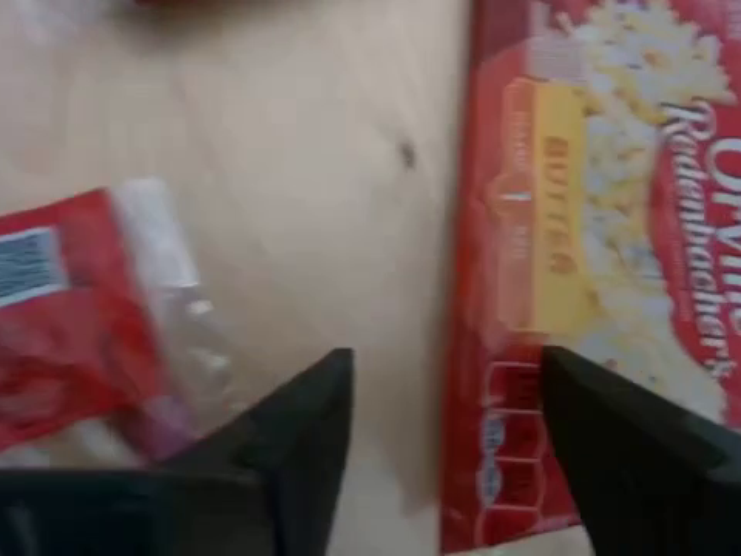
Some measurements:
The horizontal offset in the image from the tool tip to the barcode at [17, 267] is 7.6cm left.
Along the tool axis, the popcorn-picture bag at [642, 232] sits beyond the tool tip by 1.7cm.
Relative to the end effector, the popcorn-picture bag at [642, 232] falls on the right.
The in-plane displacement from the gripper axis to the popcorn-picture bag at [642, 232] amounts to 4.7cm right and 2.6cm up.
